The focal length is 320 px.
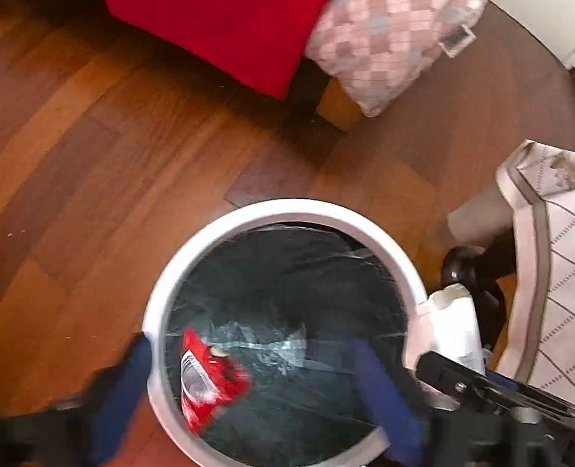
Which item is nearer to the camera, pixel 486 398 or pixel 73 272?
pixel 486 398

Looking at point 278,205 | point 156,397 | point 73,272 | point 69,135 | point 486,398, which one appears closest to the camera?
point 486,398

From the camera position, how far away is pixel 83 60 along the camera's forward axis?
588 mm

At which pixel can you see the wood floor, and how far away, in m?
(50,167), 0.499 m

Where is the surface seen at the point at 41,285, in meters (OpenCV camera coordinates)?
(-0.427, 0.086, 0.435)

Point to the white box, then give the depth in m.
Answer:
[449, 329], 0.179 m

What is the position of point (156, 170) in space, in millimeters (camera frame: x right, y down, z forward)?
(-237, -118, 546)

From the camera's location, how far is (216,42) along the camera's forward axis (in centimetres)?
49.2

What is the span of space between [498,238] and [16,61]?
1217 millimetres

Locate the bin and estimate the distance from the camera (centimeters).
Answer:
(375, 230), 27.9 centimeters

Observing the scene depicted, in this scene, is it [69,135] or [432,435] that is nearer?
[432,435]

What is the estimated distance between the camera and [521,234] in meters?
0.357

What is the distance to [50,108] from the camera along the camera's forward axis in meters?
0.534

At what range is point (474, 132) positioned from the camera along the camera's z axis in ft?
2.594

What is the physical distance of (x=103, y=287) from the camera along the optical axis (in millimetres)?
464

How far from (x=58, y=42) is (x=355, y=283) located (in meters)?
0.929

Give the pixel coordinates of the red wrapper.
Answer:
[210,379]

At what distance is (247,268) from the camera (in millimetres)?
357

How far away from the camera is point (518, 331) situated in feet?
1.045

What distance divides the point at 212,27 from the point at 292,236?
1.369 ft

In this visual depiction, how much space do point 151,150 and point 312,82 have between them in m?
0.396
